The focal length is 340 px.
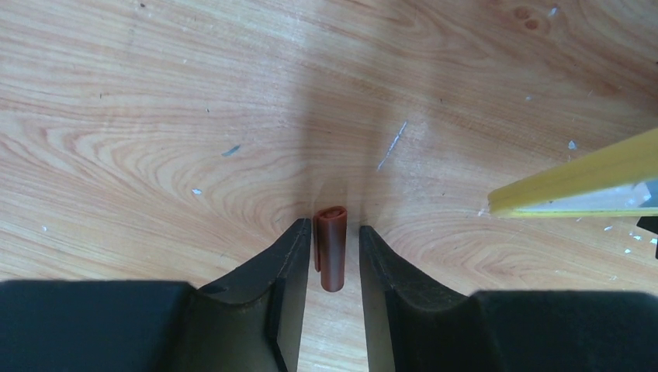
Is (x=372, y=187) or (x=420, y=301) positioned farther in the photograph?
(x=372, y=187)

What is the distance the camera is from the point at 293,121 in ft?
0.423

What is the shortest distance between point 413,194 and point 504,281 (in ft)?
0.226

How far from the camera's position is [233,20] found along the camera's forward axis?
114 millimetres

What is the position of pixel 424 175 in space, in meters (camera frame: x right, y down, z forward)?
(0.037, -0.006, 0.138)

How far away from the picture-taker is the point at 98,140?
0.442ft

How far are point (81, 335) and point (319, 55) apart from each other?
10.8 centimetres

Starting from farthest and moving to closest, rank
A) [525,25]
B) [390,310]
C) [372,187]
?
1. [372,187]
2. [525,25]
3. [390,310]

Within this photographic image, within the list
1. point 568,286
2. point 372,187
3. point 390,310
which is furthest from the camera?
point 568,286

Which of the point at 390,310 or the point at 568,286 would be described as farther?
the point at 568,286

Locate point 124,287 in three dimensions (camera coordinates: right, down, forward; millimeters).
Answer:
(-22, 10, 34)

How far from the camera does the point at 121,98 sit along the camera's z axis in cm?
12.6

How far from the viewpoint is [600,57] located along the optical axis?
116mm

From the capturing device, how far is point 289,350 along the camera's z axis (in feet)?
0.286

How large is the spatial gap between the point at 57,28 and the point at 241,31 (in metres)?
0.065

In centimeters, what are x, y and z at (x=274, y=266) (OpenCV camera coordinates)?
(-1.7, 2.1, 9.2)

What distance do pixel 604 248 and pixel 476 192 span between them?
0.230ft

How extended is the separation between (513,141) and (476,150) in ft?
0.046

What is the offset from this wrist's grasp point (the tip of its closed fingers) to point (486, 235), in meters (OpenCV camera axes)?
(0.069, 0.002, 0.001)

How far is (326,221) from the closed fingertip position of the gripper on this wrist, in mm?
13

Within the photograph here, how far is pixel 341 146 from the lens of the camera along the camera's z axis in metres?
0.133

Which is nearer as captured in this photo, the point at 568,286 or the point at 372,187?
the point at 372,187

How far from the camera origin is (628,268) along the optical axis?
0.157 m

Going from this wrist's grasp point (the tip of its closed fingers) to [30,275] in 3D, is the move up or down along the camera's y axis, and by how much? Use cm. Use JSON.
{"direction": "down", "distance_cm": 2.5}

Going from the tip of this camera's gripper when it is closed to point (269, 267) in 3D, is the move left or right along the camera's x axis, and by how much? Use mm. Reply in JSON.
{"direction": "left", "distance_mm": 17}

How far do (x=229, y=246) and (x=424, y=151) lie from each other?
0.098 meters

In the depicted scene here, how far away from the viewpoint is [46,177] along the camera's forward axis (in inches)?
5.62
